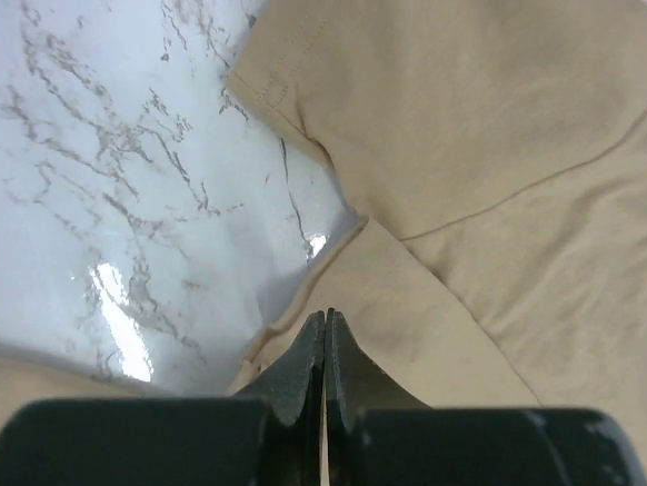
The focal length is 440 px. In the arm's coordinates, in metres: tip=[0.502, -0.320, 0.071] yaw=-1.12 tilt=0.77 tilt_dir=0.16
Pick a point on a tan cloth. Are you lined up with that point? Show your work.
Tan cloth: pixel (497, 136)
Spot straight below the gripper: (298, 296)
Gap right in the image: about 0.098 m
Gap up in the image: about 0.072 m
Image right, in the arm's axes = (cos(yaw), sin(yaw)) = (cos(-1.12), sin(-1.12)) = (0.436, -0.900)
Image up, in the arm's axes = (-sin(yaw), cos(yaw)) = (0.900, 0.436)
Move = gap right * image right + gap up * image up = 0.098 * (0.436, -0.900) + 0.072 * (0.900, 0.436) = (0.108, -0.057) m
Target = tip + move = (0.502, -0.320) + (0.108, -0.057) = (0.610, -0.377) m
Length of the move = sqrt(0.108^2 + (-0.057)^2) = 0.122 m
Lined up (within 0.02 m)? 0.122 >= 0.02, so no
